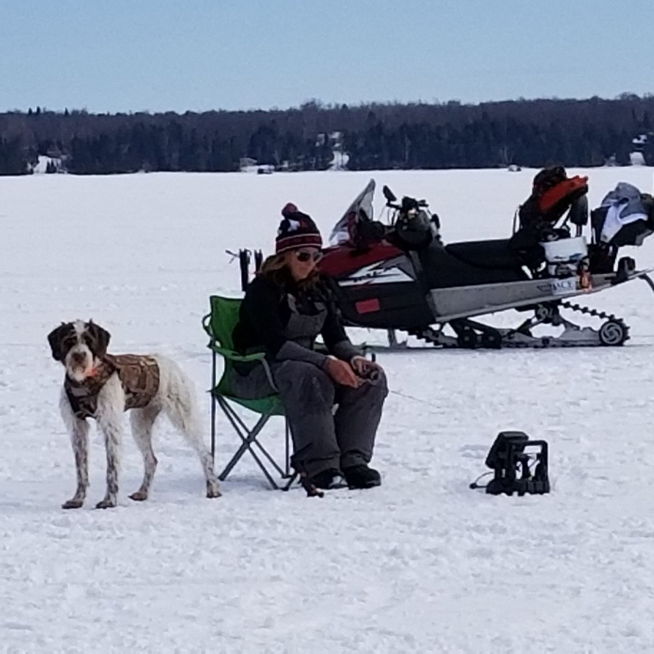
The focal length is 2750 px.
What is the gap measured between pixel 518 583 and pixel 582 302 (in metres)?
14.0

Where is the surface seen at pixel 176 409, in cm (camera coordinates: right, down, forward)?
(-53, 29, 974)

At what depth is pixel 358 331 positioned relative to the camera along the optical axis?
18506 millimetres

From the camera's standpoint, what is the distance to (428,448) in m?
11.2

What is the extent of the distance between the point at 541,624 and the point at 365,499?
265 centimetres

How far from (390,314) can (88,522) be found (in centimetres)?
745

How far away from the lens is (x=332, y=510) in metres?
9.24

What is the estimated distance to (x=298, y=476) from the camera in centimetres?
1002

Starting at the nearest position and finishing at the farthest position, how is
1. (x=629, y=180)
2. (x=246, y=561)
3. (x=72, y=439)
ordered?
(x=246, y=561)
(x=72, y=439)
(x=629, y=180)

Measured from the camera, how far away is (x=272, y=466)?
10637 mm

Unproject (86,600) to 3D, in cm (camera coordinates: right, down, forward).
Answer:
(-65, 73, 737)

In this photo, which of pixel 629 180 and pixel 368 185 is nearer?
pixel 368 185

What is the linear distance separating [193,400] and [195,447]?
172 mm

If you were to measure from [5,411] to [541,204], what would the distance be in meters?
4.58

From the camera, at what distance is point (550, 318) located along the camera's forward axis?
1696 centimetres

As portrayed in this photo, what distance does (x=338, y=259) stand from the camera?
16221 mm

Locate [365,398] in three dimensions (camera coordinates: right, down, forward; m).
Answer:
(0.14, 0.26, 9.91)

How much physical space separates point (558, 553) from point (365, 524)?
910 millimetres

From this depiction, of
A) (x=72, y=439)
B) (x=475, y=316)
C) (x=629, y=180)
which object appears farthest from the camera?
(x=629, y=180)

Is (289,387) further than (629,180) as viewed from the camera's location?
No

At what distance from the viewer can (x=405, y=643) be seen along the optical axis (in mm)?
6695

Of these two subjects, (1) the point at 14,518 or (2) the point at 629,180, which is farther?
(2) the point at 629,180

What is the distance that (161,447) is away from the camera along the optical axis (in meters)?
11.3
